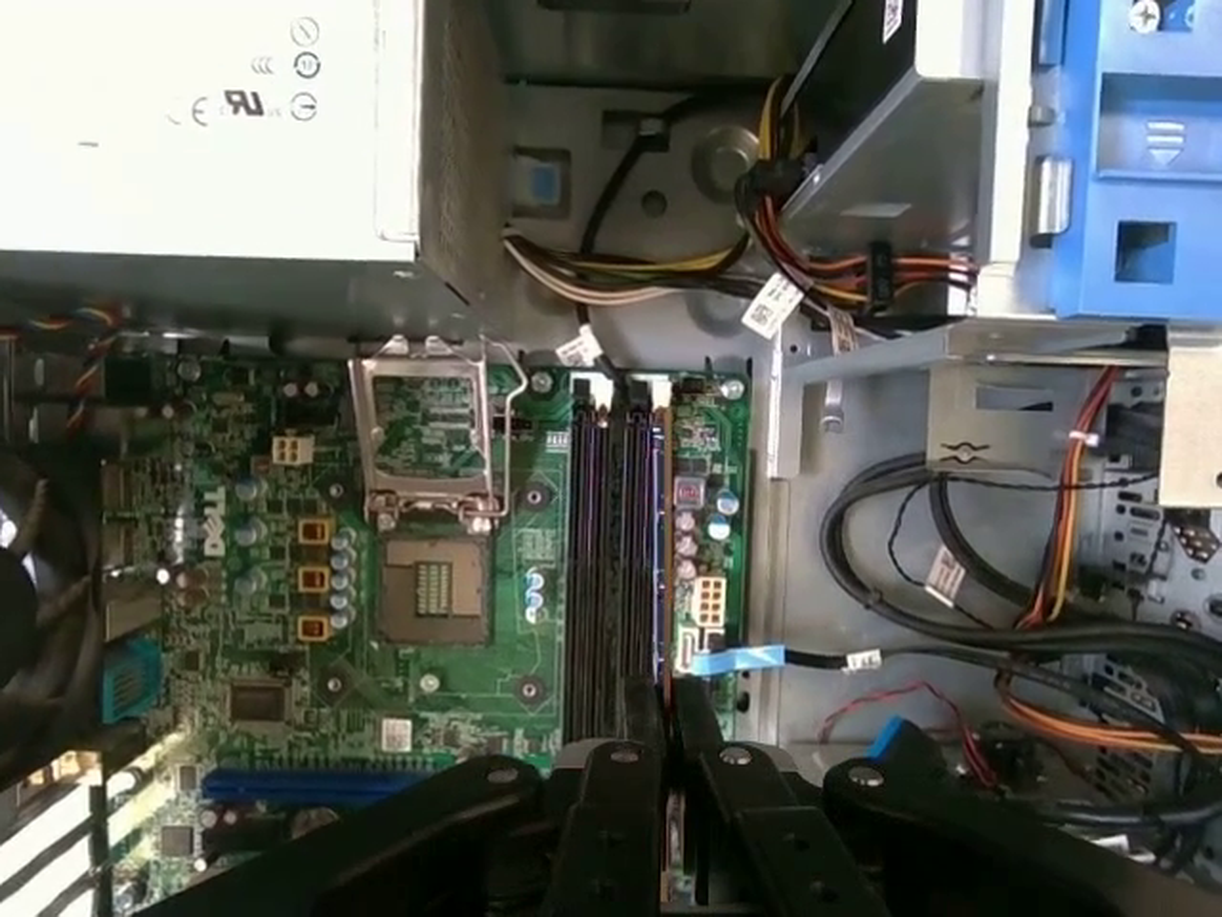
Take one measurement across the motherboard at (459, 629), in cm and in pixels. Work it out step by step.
True size: about 23.0 cm
Opposite edges: (145, 634), (741, 626)
Size in the image = sqrt((741 - 145)^2 + (634 - 626)^2) = 596 px
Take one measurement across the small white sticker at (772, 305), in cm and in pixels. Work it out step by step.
True size: about 2.0 cm
Opposite edges: (754, 330), (790, 283)
Size in the image = sqrt((790 - 754)^2 + (330 - 283)^2) = 59 px
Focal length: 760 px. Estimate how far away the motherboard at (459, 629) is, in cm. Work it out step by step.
Distance from the camera = focal length * true size / size in the image = 760 * 23.0 / 596 = 29.3 cm
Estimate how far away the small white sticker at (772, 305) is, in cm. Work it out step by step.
Distance from the camera = focal length * true size / size in the image = 760 * 2.0 / 59 = 25.8 cm
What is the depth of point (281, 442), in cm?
27.8
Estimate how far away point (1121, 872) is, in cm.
8.1
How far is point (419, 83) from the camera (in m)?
0.139
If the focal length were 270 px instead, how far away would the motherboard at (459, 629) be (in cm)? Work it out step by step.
Distance from the camera = focal length * true size / size in the image = 270 * 23.0 / 596 = 10.4 cm
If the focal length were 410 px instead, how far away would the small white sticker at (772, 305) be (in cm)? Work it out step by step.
Distance from the camera = focal length * true size / size in the image = 410 * 2.0 / 59 = 13.9 cm
